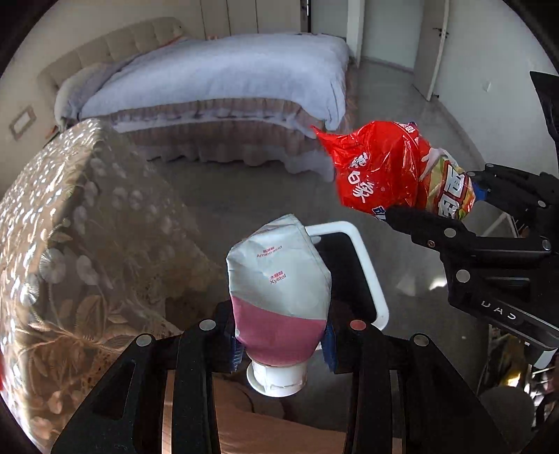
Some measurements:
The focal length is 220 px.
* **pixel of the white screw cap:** column 276, row 379
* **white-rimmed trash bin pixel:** column 370, row 276
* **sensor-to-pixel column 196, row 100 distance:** 25.2 inches.
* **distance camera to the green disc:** No green disc in this image.
